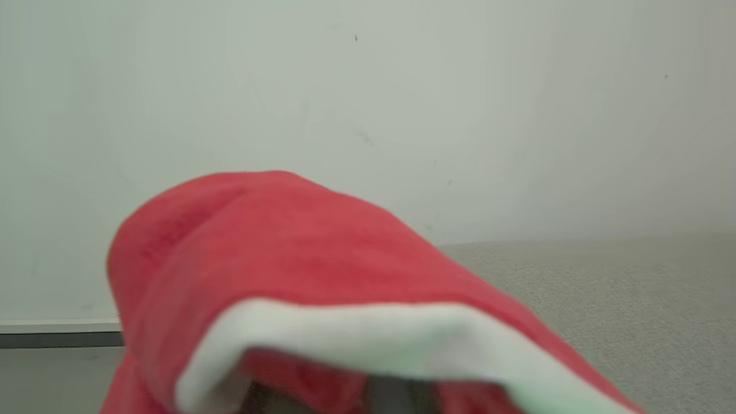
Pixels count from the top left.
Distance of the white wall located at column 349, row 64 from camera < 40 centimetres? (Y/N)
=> N
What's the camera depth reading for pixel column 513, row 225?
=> 78.0 centimetres
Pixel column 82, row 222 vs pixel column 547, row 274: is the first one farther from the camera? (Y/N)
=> Y
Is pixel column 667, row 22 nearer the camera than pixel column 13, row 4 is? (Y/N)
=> N
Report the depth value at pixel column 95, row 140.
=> 63.2 centimetres
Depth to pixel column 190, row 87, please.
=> 62.1 centimetres
